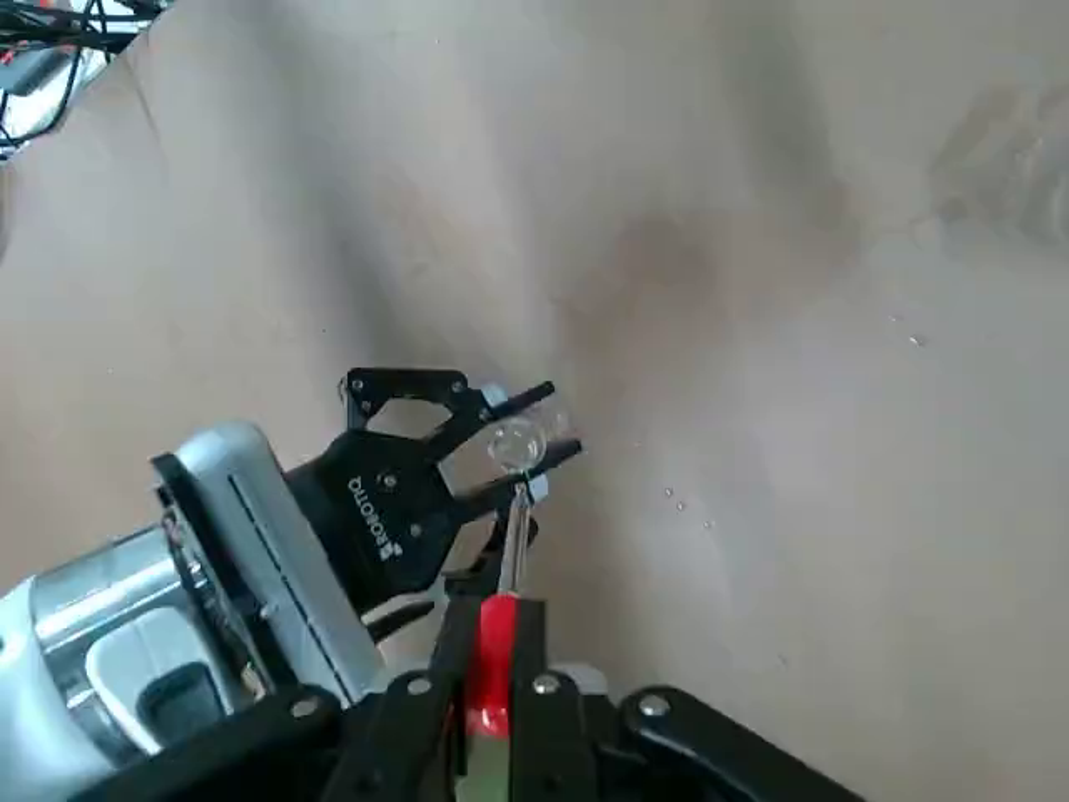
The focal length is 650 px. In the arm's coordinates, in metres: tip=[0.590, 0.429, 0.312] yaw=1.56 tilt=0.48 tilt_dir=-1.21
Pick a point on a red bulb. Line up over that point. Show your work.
Red bulb: at (493, 664)
Going straight down, the gripper lands at: (731, 364)
Error right in the picture ≈ 0.011 m, after correcting for the viewing angle (in raw pixels, the point is left of the landing spot)
Error up in the picture ≈ 0.009 m, after correcting for the viewing angle (in raw pixels, the point is below the landing spot)
Picture right, in the arm's axes = (cos(yaw), sin(yaw)) = (cos(1.56), sin(1.56)) = (0.011, 1.000)
Picture up, in the arm's axes = (-sin(yaw), cos(yaw)) = (-1.000, 0.011)
Move = error right × picture right + error up × picture up = 0.011 × (0.011, 1.000) + 0.009 × (-1.000, 0.011) = (-0.009, 0.011) m
Goal = tip + move = (0.590, 0.429) + (-0.009, 0.011) = (0.581, 0.440) m
Length of the move = √((-0.009)² + 0.011²) = 0.014 m
Lined up before moving (within 0.02 m)? 0.014 < 0.02, so yes
